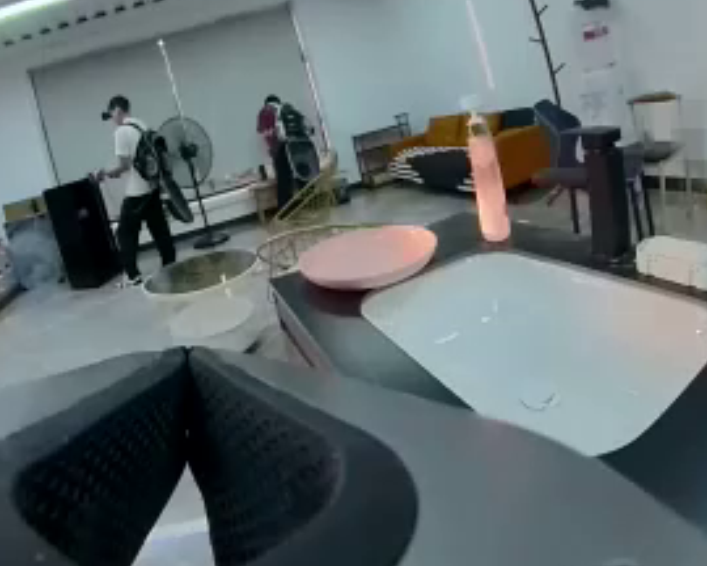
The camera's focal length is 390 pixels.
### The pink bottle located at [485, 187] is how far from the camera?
Depth: 72.8 cm.

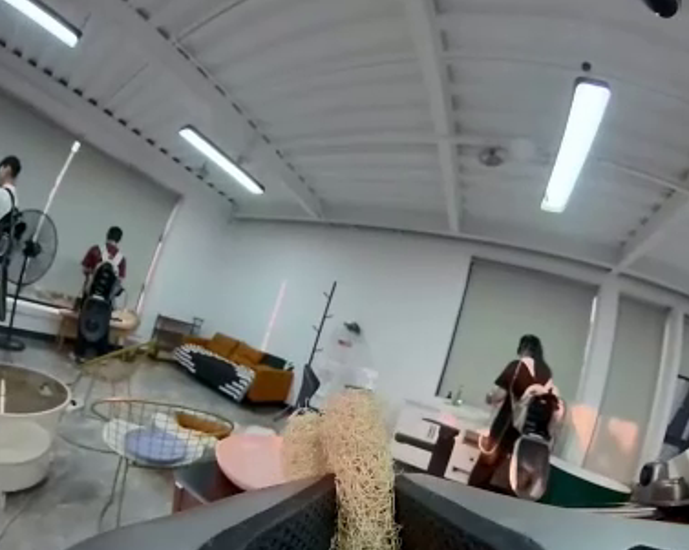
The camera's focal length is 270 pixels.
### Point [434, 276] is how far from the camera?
Depth: 332.8 cm.

